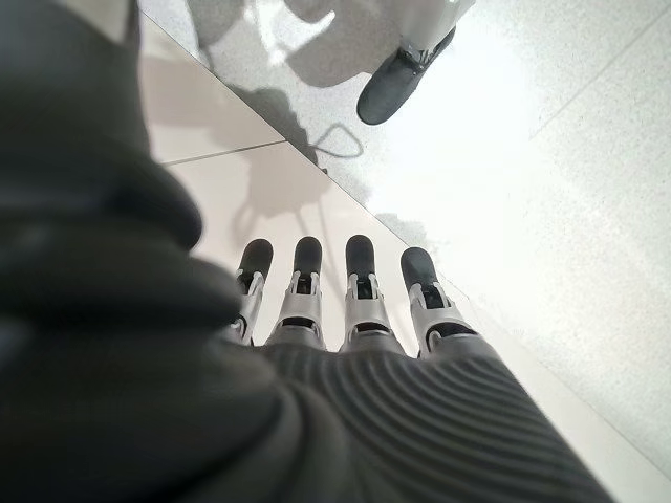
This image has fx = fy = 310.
Check the photo: how much farther is pixel x=562, y=180 than pixel x=471, y=450 in cm? Reply in plain English.
Relative to pixel x=471, y=450, pixel x=562, y=180 is further back by 47.1 centimetres.

Is it pixel x=521, y=192 or pixel x=448, y=387 that's closer to the camera? Reply in plain English.
In this photo, of pixel x=521, y=192 and pixel x=448, y=387, the one closer to the camera is pixel x=448, y=387.

At what distance from the camera does pixel x=420, y=303 appear in cm? Reply in plain English.
Along the camera's viewing axis, pixel x=420, y=303 is 10.1 centimetres out.

Depth of pixel x=612, y=255 from the viewer in cm? Reply in plain English.
The estimated depth of pixel x=612, y=255 from the camera is 54.3 centimetres.

Given 30 centimetres, is pixel x=577, y=293 nearer the camera than that? Return a boolean.
false

What's the straight distance from pixel x=577, y=293 over to pixel x=471, y=450 in cm? Reply in plain English.
The vector from pixel x=577, y=293 to pixel x=471, y=450 has a length of 69.3 centimetres.

